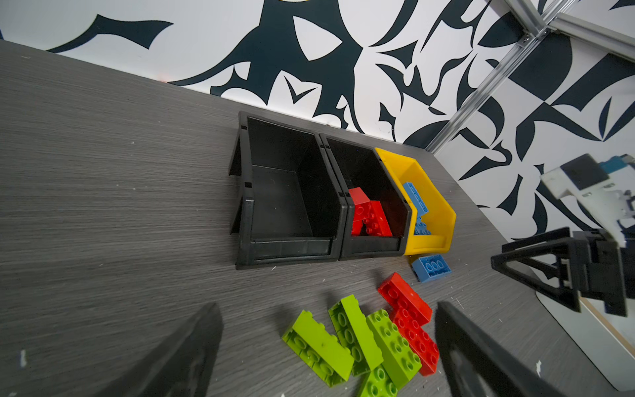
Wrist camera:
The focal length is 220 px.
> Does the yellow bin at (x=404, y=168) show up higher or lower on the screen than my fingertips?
higher
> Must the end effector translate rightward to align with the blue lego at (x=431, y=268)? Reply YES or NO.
YES
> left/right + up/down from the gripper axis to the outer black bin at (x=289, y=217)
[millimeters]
left 47 millimeters, then down 90 millimeters
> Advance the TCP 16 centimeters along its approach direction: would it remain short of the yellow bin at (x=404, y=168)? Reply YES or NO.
YES
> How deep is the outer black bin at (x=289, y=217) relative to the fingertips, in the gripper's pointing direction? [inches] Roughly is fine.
approx. 8 inches
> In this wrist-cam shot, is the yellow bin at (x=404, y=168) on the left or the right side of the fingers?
right
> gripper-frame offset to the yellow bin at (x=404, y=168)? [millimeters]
right 178 millimeters, then down 89 millimeters, then forward 386 millimeters
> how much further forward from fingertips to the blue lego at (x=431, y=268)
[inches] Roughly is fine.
approx. 8 inches
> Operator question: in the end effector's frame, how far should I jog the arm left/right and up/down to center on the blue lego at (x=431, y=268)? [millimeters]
right 176 millimeters, then down 180 millimeters
